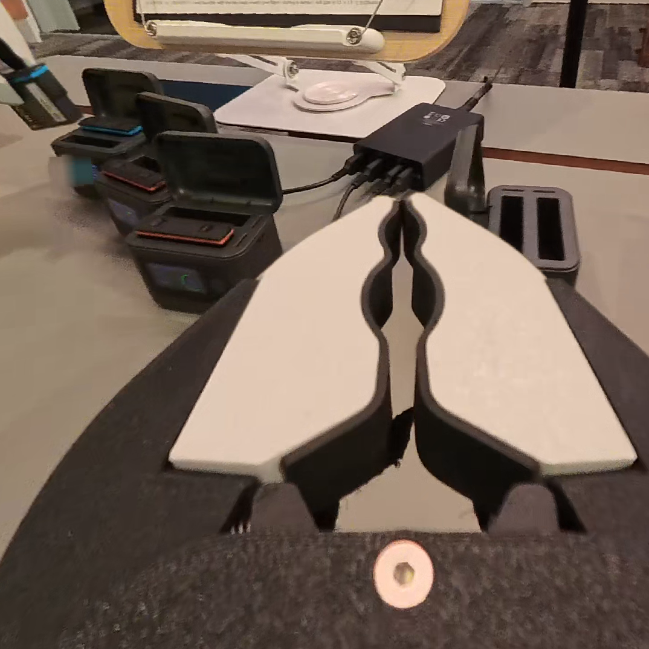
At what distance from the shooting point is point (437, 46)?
0.319 m

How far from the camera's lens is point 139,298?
330 mm

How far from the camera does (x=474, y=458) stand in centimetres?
7.1

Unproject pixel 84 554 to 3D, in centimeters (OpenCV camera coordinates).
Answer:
(-2.6, 2.4, 6.6)

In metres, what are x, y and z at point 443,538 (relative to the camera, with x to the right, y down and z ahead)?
(0.014, 0.022, 0.056)

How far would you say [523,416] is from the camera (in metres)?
0.070

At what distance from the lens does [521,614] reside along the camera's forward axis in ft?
0.165

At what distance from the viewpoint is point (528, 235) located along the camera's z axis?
0.231m

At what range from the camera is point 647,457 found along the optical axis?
0.205 ft

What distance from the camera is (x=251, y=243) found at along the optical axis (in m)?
0.268

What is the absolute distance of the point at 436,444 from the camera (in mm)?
75
